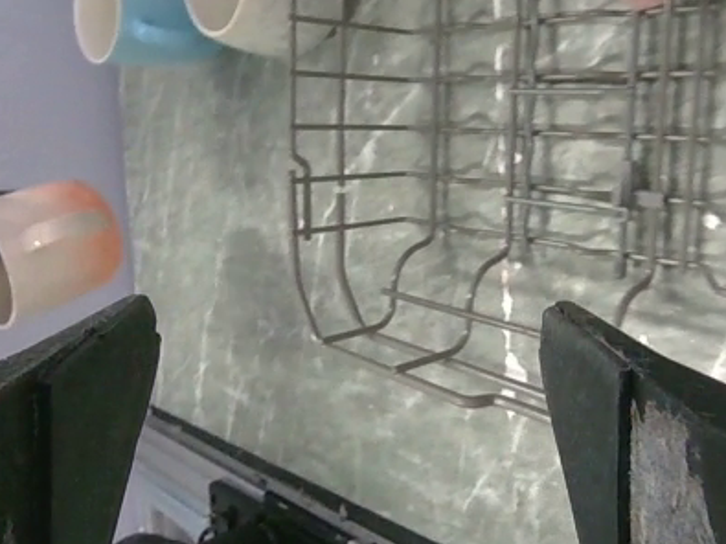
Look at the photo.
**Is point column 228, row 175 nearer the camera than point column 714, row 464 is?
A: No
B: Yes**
A

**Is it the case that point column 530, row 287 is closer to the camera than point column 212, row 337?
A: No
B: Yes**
B

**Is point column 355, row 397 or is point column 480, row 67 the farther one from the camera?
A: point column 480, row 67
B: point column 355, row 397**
B

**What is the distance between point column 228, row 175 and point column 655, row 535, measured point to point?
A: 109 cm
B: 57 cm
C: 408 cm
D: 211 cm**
B

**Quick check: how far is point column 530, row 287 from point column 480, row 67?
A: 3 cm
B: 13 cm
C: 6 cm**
B

